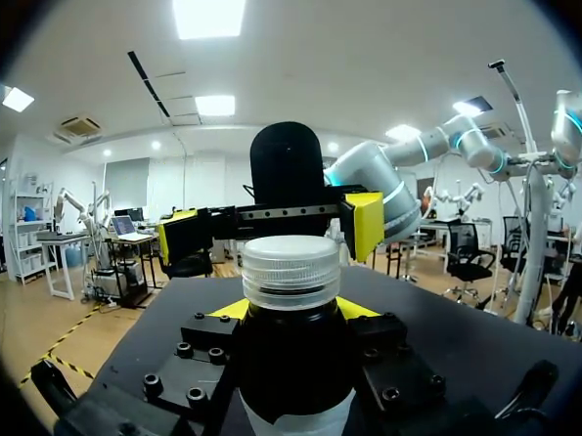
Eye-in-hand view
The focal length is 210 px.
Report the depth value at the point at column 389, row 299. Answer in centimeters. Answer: 44.5 centimeters
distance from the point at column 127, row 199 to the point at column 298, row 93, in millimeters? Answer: 4225 millimeters
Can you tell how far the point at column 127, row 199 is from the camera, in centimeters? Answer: 364.9 centimeters
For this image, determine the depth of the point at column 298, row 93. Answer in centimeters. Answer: 230.4 centimeters
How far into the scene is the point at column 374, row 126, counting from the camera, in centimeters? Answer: 323.2 centimeters
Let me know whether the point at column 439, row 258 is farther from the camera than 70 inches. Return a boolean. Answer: true
